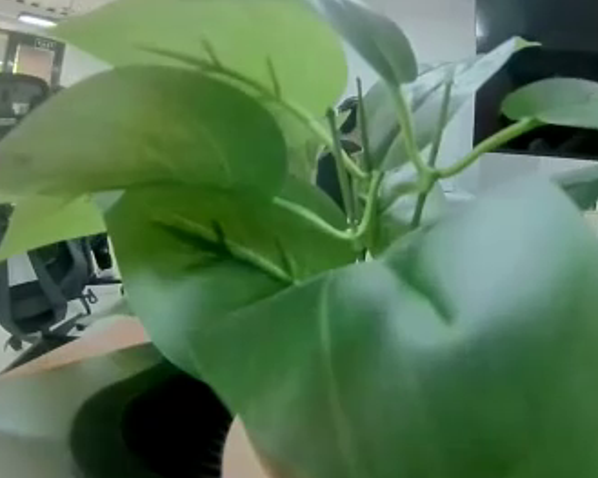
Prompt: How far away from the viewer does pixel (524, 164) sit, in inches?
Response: 61.7

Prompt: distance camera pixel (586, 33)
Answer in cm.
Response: 33.8

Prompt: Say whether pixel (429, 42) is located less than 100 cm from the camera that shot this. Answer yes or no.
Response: No.

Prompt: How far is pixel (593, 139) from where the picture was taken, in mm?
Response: 421

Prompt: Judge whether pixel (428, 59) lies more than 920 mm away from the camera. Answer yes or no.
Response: Yes.

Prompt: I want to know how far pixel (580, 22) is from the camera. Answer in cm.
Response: 33.5

